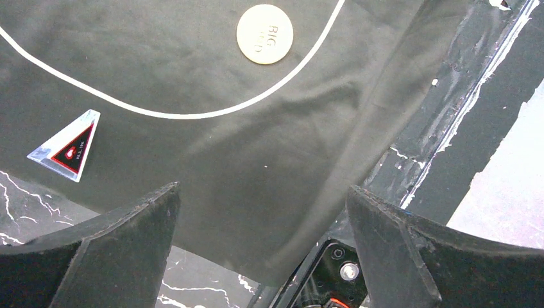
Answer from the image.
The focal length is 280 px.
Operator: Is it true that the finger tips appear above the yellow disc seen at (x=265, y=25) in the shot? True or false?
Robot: false
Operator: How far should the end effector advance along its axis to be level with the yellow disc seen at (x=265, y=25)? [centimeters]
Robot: 16.7 cm
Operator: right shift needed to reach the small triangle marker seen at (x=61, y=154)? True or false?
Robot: false
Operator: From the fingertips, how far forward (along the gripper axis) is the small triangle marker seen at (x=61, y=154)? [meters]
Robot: 0.062 m
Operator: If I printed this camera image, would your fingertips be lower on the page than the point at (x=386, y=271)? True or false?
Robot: false
